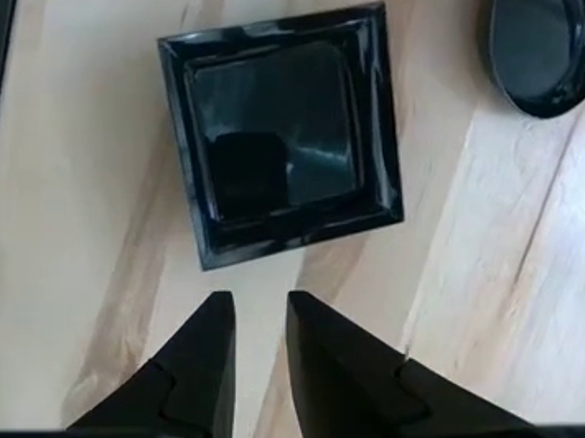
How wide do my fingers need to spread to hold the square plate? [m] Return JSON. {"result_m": 0.060}
